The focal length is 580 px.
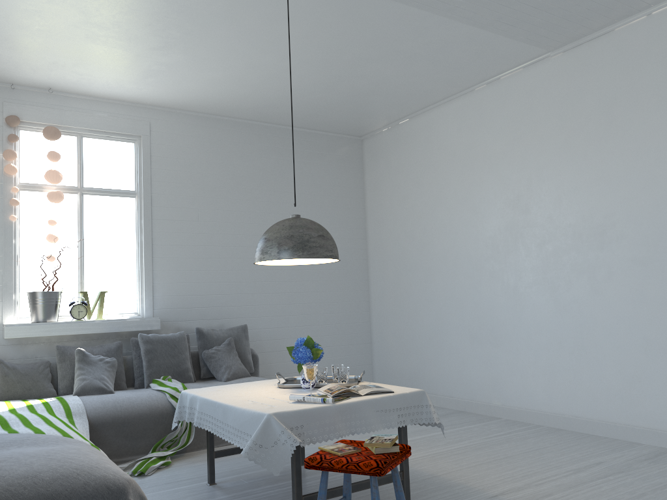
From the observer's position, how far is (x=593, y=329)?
531 cm

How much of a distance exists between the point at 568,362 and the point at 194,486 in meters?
3.58

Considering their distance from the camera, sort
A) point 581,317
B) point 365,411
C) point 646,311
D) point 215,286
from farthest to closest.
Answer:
point 215,286 > point 581,317 > point 646,311 > point 365,411

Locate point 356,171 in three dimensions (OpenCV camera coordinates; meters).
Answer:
(0.33, -1.28, 8.29)

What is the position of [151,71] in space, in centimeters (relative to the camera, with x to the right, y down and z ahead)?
(-182, -189, 578)

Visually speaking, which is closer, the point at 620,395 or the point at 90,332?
the point at 620,395

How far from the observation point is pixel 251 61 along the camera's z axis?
5.63 metres

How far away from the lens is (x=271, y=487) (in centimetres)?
413

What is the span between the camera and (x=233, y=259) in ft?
23.4

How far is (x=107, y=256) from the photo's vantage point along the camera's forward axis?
640cm

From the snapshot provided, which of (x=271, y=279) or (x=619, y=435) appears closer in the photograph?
(x=619, y=435)

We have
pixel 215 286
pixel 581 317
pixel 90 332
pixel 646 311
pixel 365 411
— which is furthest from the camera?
pixel 215 286

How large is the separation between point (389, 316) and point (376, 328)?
344mm

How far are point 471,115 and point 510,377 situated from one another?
295 cm

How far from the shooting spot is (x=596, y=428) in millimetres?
5254

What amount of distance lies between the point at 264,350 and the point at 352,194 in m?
2.55

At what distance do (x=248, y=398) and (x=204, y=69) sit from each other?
3.56 meters

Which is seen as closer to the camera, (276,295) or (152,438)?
(152,438)

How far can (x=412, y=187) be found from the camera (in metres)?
7.44

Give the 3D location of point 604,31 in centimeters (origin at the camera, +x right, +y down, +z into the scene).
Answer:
(245, -207, 521)

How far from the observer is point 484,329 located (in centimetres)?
641

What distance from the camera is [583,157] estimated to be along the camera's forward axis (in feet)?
17.8

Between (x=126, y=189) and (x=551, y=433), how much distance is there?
16.9 feet
